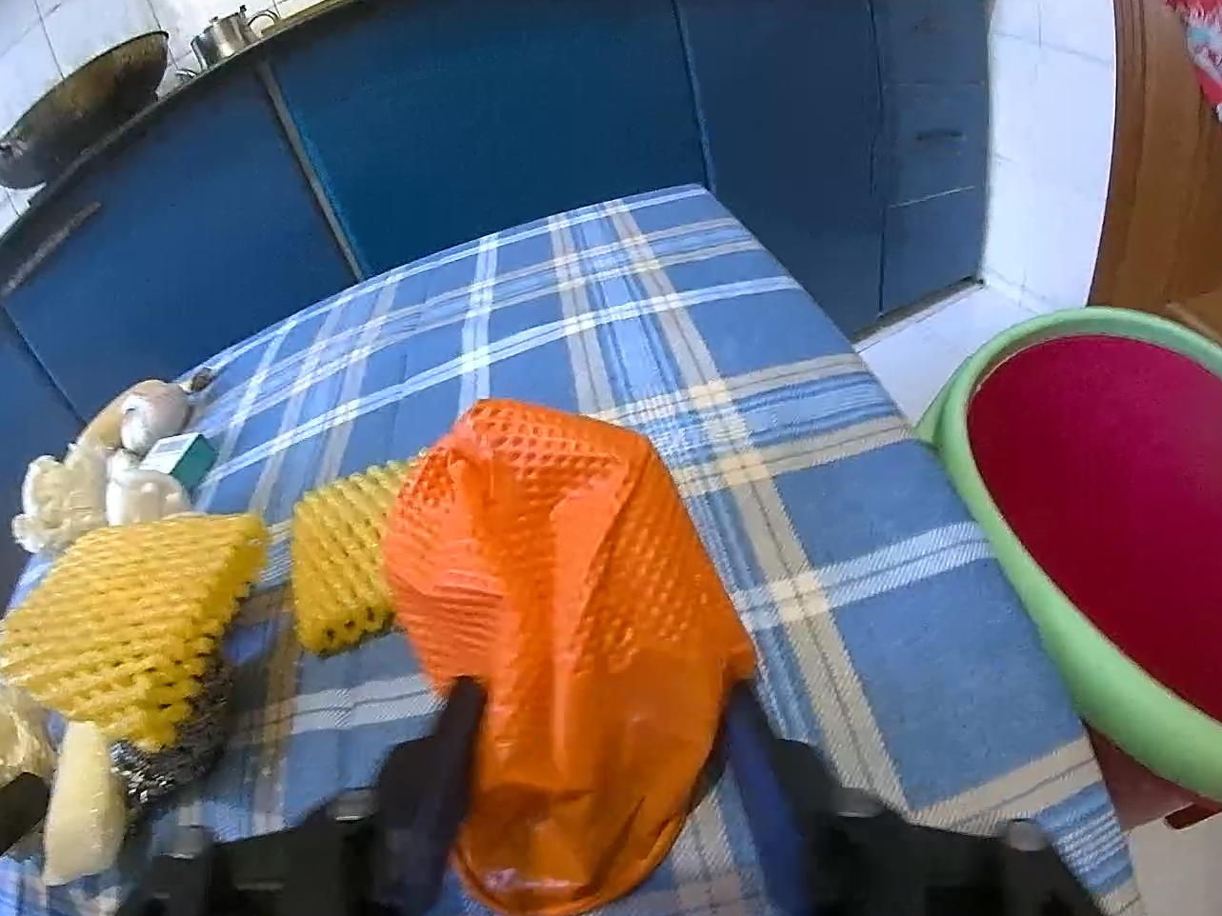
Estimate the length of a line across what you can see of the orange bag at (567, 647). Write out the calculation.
Real size ≈ 6.6 cm
Edge pixels: (430, 681), (732, 608)
Size in the image = √((732 − 430)² + (681 − 608)²) = 311 px
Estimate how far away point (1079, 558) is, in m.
0.298
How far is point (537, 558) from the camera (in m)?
0.112
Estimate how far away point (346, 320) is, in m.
0.322
